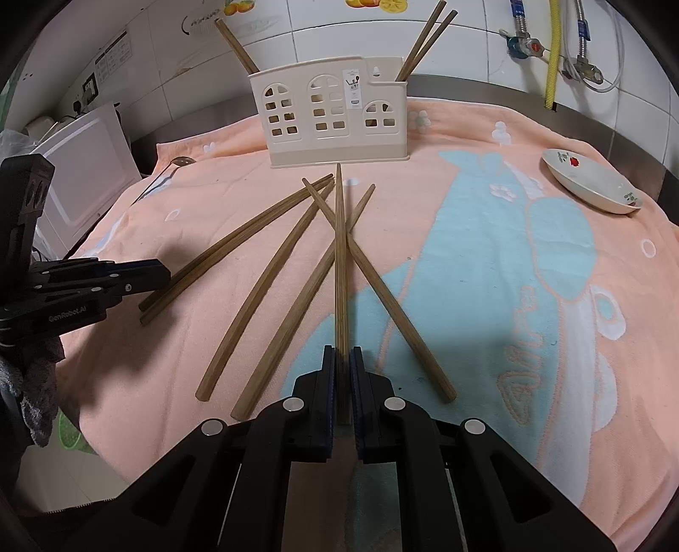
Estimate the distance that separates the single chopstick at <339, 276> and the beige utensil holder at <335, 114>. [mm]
About 226 millimetres
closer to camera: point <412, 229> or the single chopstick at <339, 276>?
The single chopstick at <339, 276>
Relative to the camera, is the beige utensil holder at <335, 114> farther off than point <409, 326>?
Yes
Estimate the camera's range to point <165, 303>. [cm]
About 17.3 centimetres
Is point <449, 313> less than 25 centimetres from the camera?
Yes
